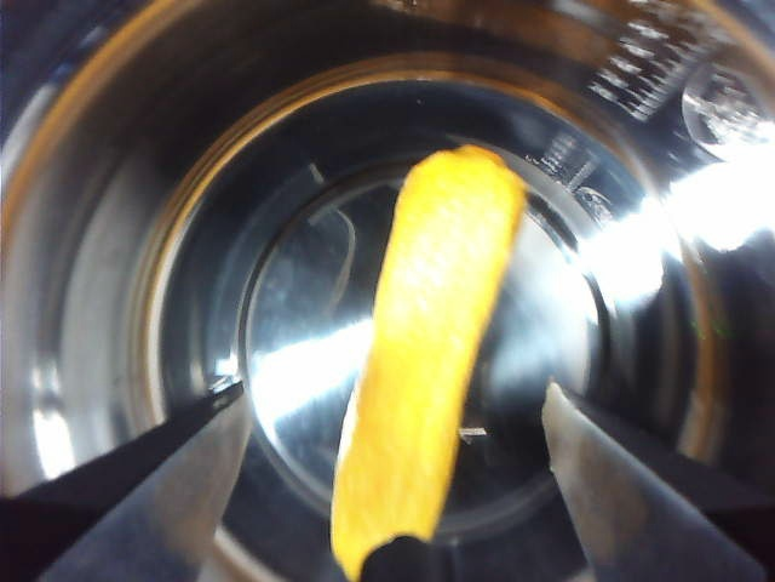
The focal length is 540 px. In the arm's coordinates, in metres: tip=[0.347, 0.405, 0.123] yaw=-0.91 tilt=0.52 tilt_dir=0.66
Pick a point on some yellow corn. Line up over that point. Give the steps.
Yellow corn: at (430, 352)
Spot straight below the gripper: (396, 392)
Error right in the image ≈ 0.010 m
Error up in the image ≈ 0.011 m
Image right, in the arm's axes = (cos(yaw), sin(yaw)) = (cos(-0.91), sin(-0.91)) = (0.614, -0.790)
Image up, in the arm's axes = (-sin(yaw), cos(yaw)) = (0.790, 0.614)
Move = error right × image right + error up × image up = 0.010 × (0.614, -0.790) + 0.011 × (0.790, 0.614) = (0.015, -0.001) m
Target = tip + move = (0.347, 0.405) + (0.015, -0.001) = (0.362, 0.404) m
Length of the move = √(0.015² + (-0.001)²) = 0.015 m
Lined up before moving (within 0.02 m)? 0.015 < 0.02, so yes
